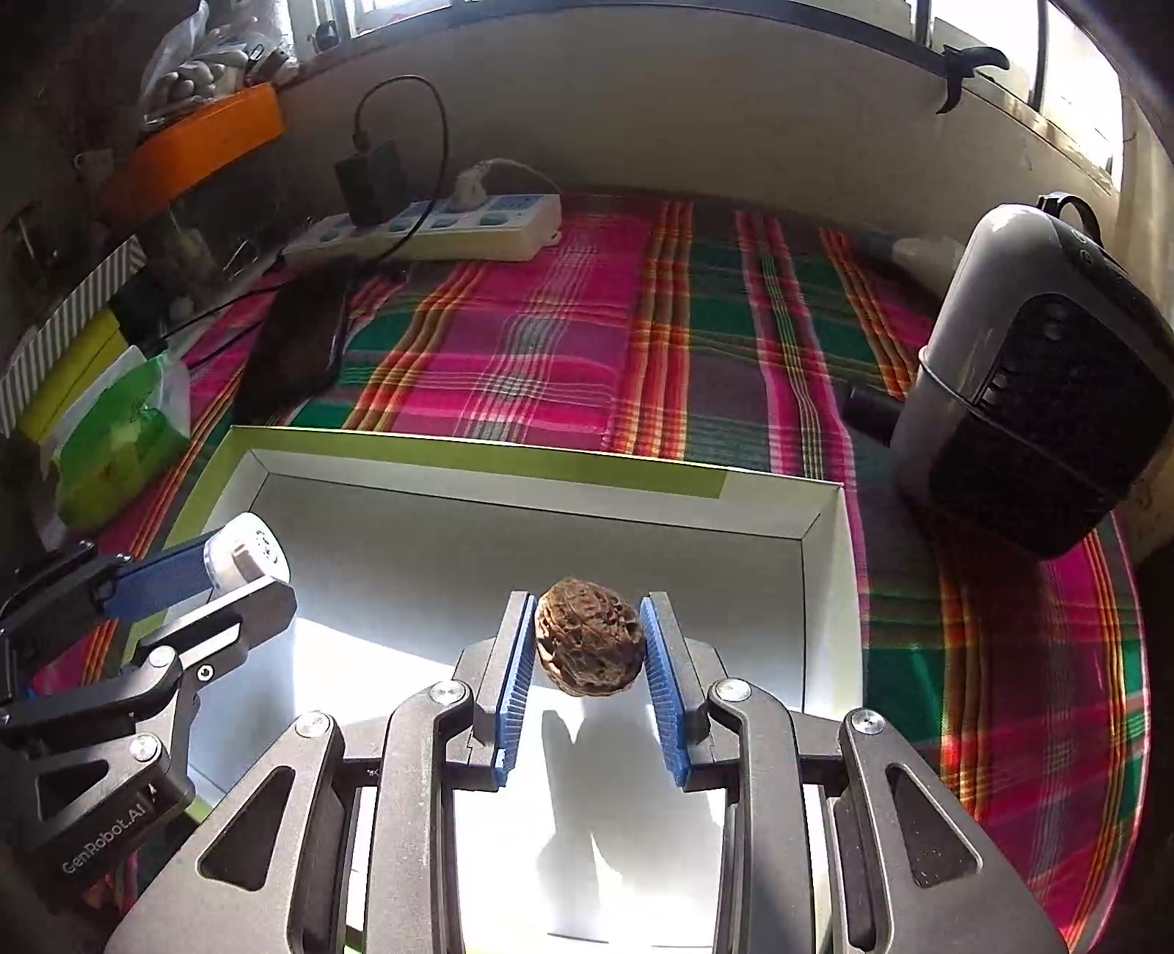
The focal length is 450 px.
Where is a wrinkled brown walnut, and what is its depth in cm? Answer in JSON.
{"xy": [588, 634], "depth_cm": 10.2}
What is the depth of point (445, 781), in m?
0.061
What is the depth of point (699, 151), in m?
0.307
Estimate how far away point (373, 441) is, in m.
0.148
